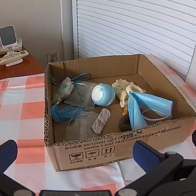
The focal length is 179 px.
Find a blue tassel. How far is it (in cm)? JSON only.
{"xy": [64, 90], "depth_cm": 37.7}
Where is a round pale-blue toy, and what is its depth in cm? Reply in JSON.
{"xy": [103, 94], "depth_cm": 34.4}
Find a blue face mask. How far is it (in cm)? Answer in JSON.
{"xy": [146, 106], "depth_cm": 33.2}
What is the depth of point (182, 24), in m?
0.44
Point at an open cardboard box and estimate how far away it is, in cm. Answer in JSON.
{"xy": [101, 149], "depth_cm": 25.4}
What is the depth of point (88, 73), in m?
0.46
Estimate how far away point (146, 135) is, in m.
0.25
